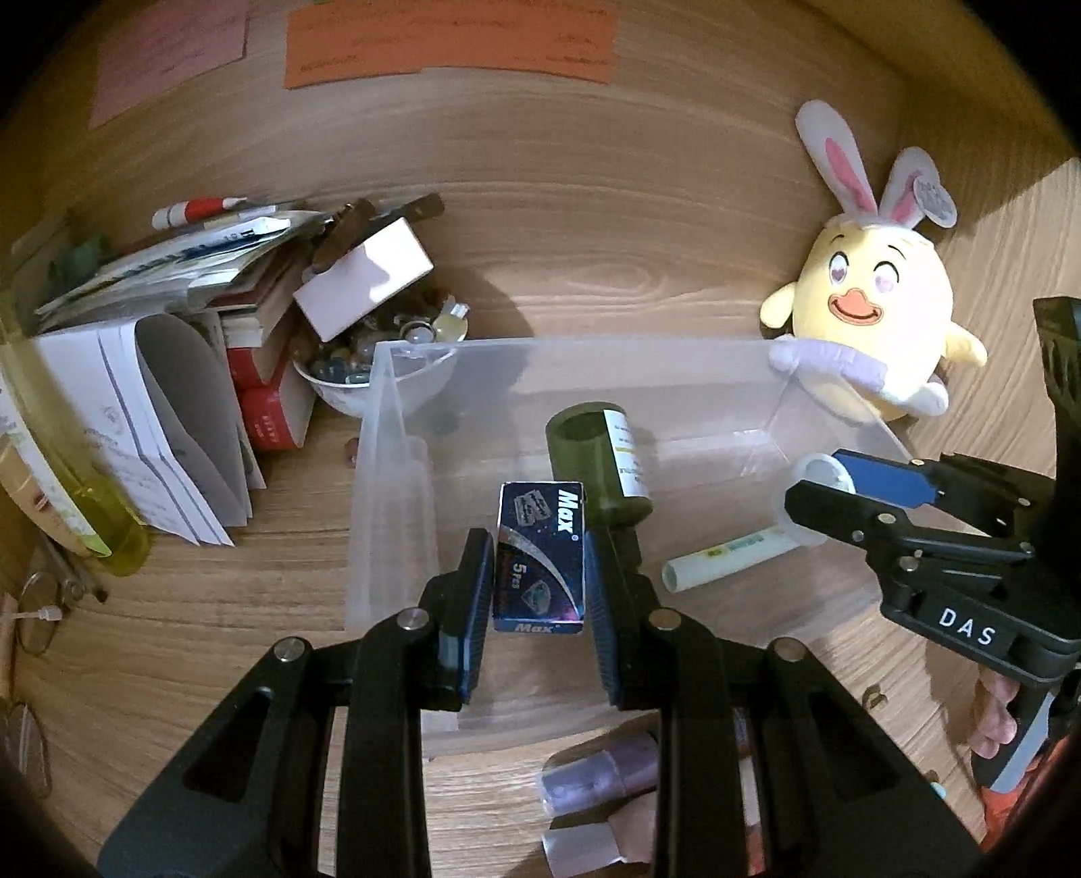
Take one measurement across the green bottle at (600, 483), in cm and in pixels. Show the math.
True size ≈ 5.9 cm
Edge pixels: (577, 404), (613, 527)
Apparent size = √((613 - 577)² + (527 - 404)²) = 128 px
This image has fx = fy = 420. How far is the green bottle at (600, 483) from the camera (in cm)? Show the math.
Distance from the camera = focal length · true size / apparent size = 420 · 5.9 / 128 = 19.4 cm
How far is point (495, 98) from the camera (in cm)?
19.4
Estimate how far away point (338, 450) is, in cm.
23.1
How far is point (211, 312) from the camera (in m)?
0.140
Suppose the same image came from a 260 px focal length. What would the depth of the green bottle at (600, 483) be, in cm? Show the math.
Distance from the camera = focal length · true size / apparent size = 260 · 5.9 / 128 = 12.0 cm
